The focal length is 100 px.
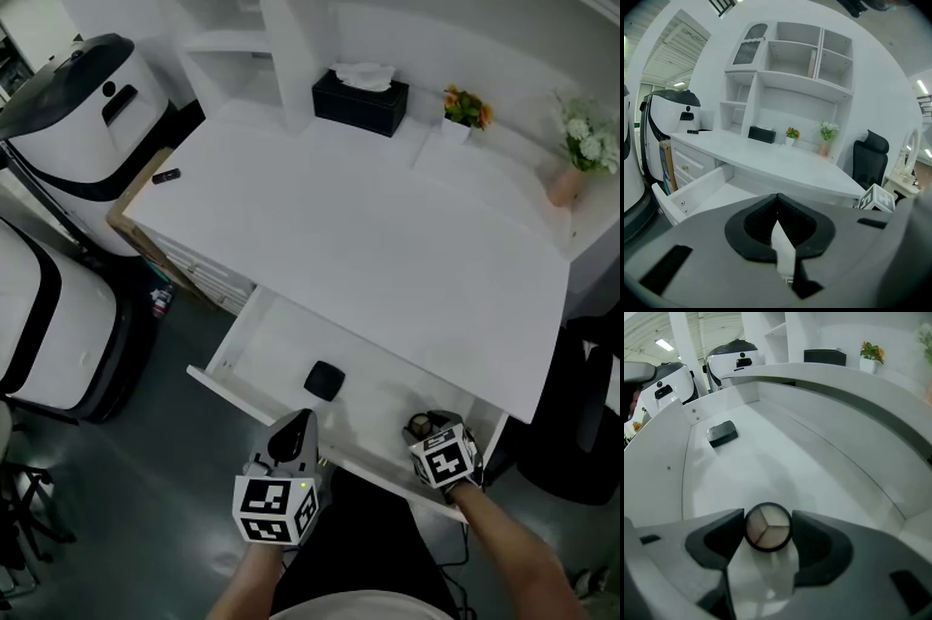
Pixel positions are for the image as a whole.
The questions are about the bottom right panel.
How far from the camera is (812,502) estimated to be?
124mm

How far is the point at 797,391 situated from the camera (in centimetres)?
18.8

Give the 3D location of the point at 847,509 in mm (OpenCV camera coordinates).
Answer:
(90, 57, 115)

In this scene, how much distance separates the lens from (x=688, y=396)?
597 mm

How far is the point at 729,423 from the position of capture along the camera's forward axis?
0.708 feet

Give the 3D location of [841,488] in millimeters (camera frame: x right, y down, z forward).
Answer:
(91, 32, 134)

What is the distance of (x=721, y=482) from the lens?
5.67 inches

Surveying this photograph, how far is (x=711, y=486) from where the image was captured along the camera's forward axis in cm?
14.0

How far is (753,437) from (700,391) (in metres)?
1.597

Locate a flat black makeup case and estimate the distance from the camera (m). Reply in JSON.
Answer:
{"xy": [722, 433], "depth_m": 0.195}

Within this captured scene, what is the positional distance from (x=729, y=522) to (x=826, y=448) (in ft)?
0.623

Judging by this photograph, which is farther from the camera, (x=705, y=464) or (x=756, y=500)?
(x=705, y=464)

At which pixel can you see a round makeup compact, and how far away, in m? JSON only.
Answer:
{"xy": [768, 527], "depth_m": 0.093}

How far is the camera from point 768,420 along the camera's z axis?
25.6 cm

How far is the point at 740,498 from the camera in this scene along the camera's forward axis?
0.426 feet

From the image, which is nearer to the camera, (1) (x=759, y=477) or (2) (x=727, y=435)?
(1) (x=759, y=477)

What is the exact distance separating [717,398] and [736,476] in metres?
0.319

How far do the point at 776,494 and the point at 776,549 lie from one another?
0.066 meters

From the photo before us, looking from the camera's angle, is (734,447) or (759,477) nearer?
(759,477)
